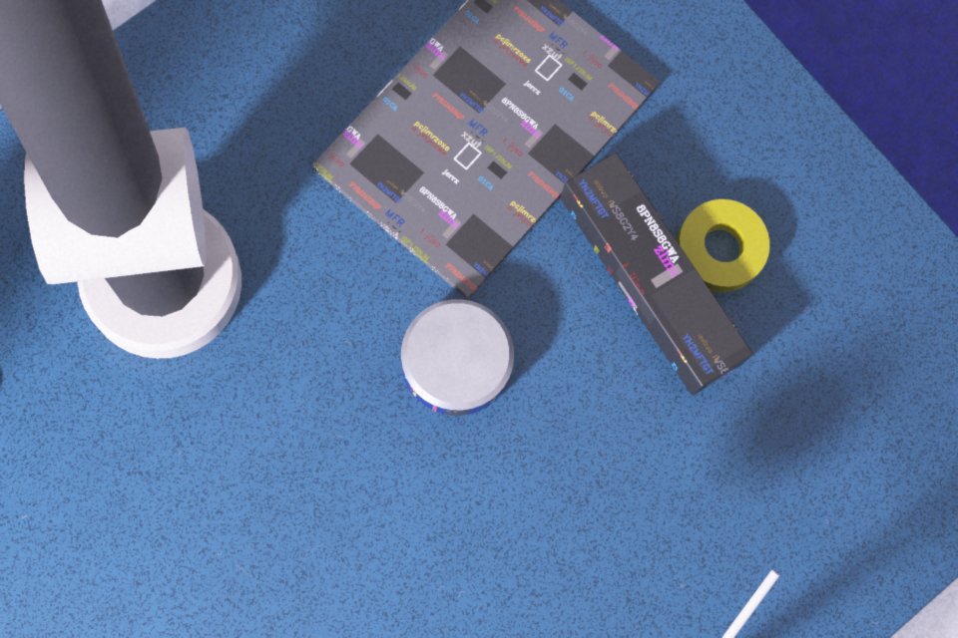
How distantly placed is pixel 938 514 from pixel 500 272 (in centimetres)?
38.4

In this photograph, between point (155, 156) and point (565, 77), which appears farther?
point (565, 77)

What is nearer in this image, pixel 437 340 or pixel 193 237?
pixel 193 237

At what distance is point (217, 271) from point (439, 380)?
0.187 metres

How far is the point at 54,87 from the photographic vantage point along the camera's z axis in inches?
31.11

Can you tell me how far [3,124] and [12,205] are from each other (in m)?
0.068

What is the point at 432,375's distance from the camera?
1.161 metres

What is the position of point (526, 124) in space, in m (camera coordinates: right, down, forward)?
(0.038, -0.155, 1.236)

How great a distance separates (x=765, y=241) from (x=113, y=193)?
0.530 metres

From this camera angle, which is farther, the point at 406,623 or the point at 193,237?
the point at 406,623

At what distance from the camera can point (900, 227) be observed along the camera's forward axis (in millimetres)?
1242

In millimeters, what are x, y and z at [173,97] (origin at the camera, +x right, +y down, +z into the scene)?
(-243, -177, 1238)

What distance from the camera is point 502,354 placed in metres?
1.167

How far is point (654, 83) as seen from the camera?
1.250 m

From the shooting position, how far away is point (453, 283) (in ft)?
3.948

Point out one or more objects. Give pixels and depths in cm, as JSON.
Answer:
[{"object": "box", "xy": [655, 274], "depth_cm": 118.0}, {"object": "can", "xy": [457, 357], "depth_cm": 116.5}]

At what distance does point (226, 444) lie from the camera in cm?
117.6

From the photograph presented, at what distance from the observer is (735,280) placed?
3.956 ft
